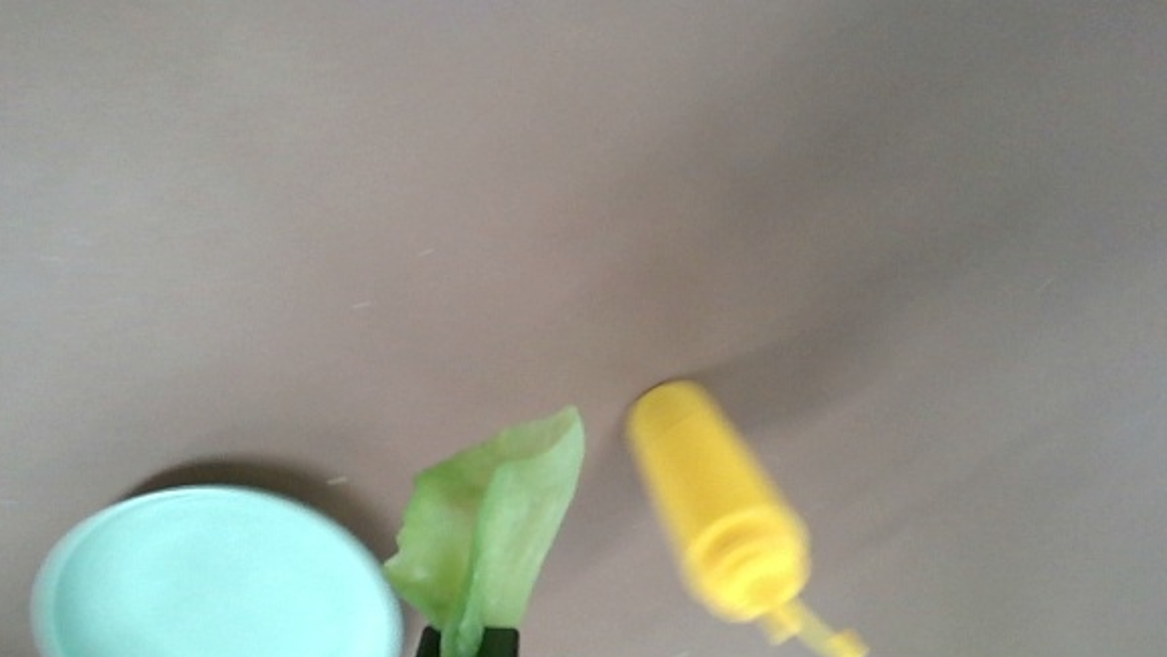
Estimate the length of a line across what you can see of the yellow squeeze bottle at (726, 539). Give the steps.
Physical size ≈ 5.0 cm
Edge pixels: (681, 563), (789, 508)
Size in the image = √((789 - 681)² + (563 - 508)²) = 121 px
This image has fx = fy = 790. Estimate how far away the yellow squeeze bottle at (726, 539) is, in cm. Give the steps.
Distance = focal length × physical size / size in the image = 790 × 5.0 / 121 = 32.6 cm
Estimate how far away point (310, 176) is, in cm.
37.3
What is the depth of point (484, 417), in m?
0.43
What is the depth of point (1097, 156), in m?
0.40
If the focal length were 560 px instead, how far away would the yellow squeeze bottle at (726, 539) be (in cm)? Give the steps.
Distance = focal length × physical size / size in the image = 560 × 5.0 / 121 = 23.1 cm
